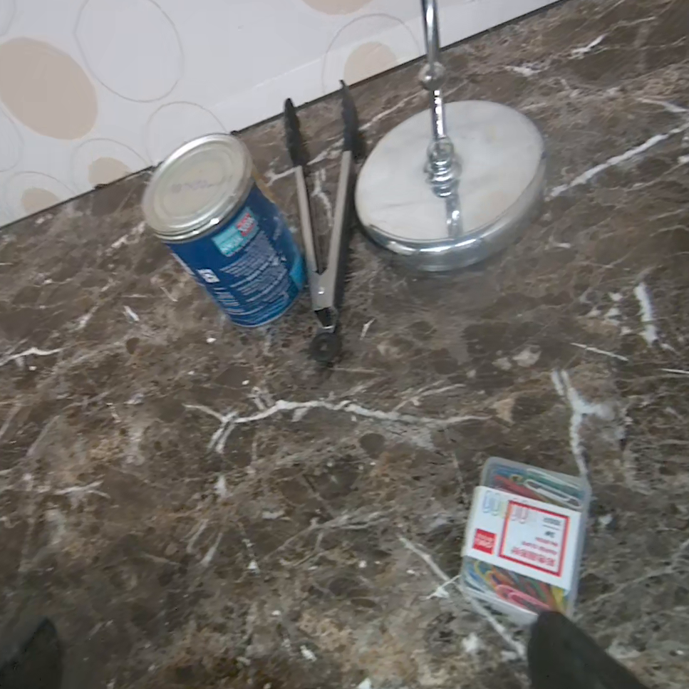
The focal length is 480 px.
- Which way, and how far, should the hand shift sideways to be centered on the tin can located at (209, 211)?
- Best guess: 6 cm to the left.
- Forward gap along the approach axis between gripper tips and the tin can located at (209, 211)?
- 25 cm more.
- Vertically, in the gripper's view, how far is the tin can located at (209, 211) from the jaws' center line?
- I'd say 3 cm up.
